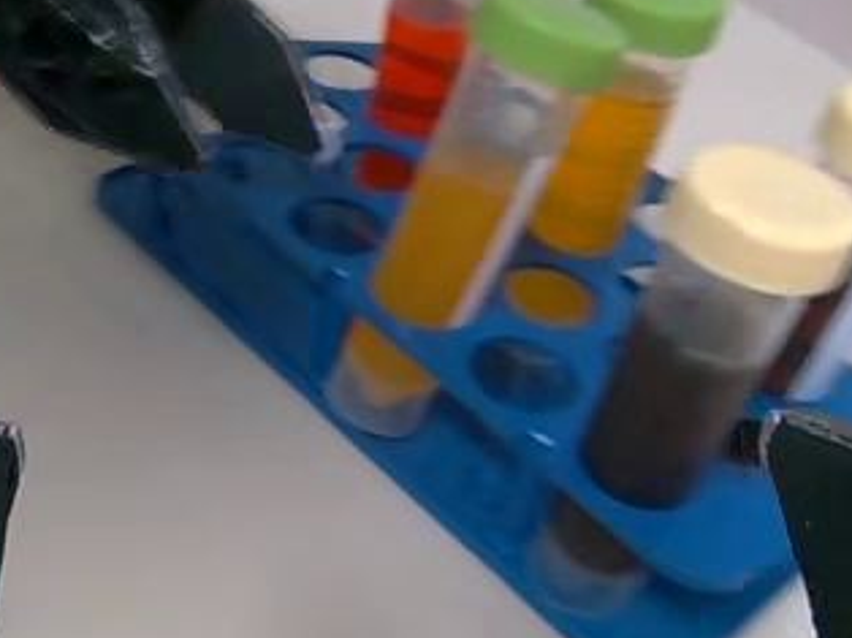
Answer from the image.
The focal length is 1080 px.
In the photo, is the cream cap @ [763, 221] further right or further left than the blue rack @ [269, 234]?
Answer:
Right
i need to know: does the cream cap @ [763, 221] go farther from the camera or closer to the camera when it's moved to the blue rack @ [269, 234]?
Answer:
Farther
Is the cream cap @ [763, 221] under 70 millimetres across? Write 1 for yes and 0 for no.
Answer:
1
